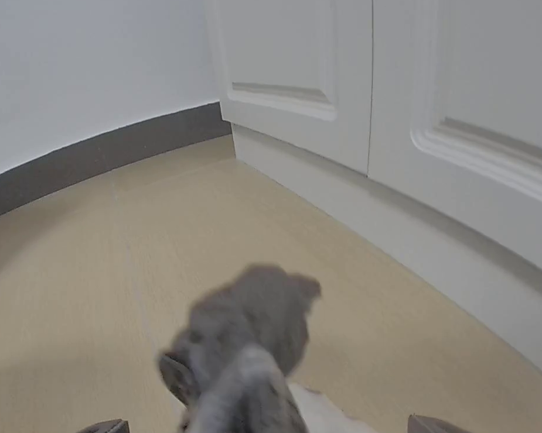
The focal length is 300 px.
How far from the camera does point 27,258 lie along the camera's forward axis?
405 millimetres

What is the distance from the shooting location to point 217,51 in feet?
1.724

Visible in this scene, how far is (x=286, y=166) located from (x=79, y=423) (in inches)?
16.46

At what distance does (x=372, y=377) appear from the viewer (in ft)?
0.666

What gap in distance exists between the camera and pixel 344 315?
0.261m

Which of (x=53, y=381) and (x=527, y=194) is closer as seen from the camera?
(x=527, y=194)

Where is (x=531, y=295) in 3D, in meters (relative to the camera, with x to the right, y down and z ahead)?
(0.195, 0.050, 0.179)

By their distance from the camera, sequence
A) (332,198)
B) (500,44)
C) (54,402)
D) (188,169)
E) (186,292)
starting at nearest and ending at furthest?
(500,44) → (54,402) → (186,292) → (332,198) → (188,169)

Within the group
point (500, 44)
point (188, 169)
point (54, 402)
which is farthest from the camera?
point (188, 169)

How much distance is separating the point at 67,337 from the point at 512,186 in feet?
1.330

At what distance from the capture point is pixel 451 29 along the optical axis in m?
0.178

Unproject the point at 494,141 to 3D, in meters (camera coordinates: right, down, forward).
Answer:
(0.149, -0.056, 0.179)

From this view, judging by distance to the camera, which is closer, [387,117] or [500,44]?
[500,44]

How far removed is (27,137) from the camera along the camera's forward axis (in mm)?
586

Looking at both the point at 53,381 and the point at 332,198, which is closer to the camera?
the point at 53,381

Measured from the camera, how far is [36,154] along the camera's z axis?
60.9cm

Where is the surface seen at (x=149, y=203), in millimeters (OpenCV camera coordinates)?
(-211, -26, 513)

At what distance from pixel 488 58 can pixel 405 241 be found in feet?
0.615

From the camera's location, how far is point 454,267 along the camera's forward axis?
0.806ft

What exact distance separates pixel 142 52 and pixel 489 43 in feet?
2.326

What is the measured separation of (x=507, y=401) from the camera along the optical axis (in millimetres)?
166

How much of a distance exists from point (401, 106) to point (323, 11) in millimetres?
130

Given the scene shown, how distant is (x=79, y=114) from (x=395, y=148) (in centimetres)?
68.9
